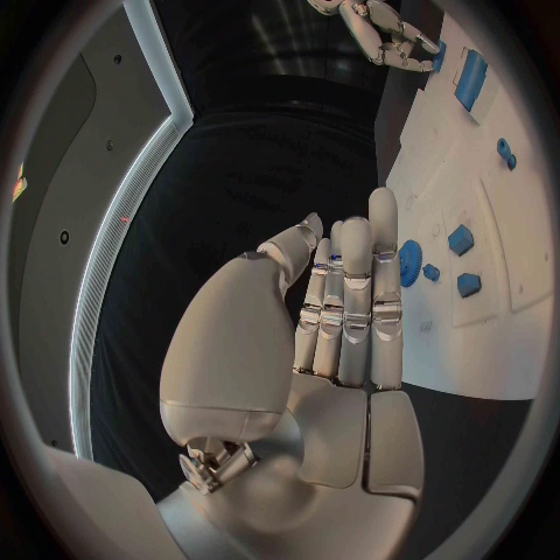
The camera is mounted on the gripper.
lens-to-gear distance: 18.8 centimeters
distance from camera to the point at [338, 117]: 81.7 centimeters
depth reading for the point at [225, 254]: 69.5 centimeters
